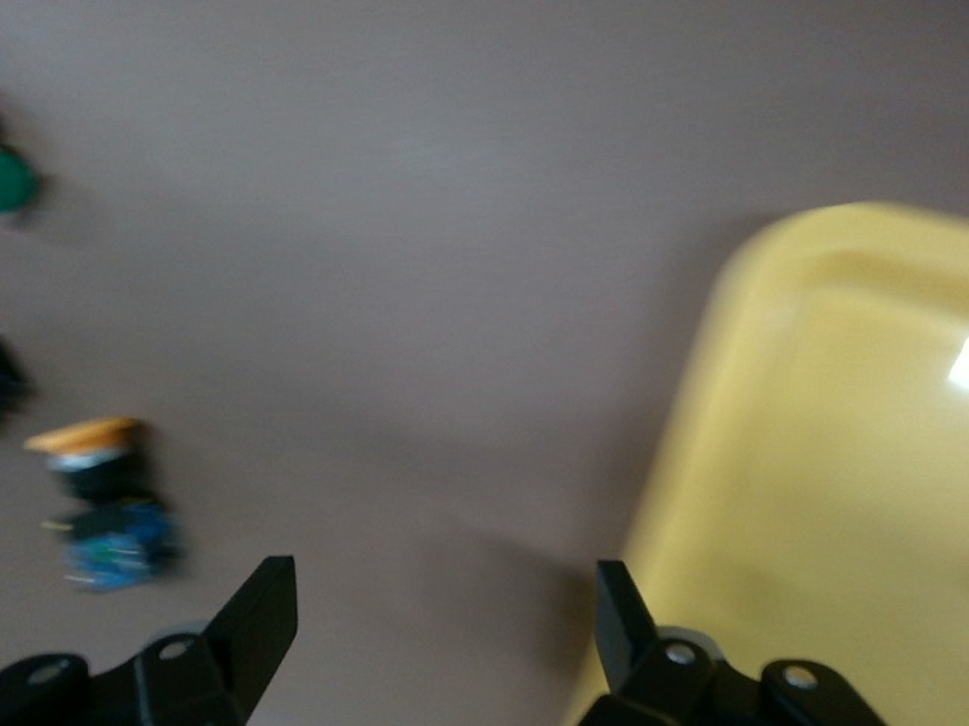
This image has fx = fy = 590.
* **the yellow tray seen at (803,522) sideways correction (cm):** right 13.3
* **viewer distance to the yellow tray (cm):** 22.5
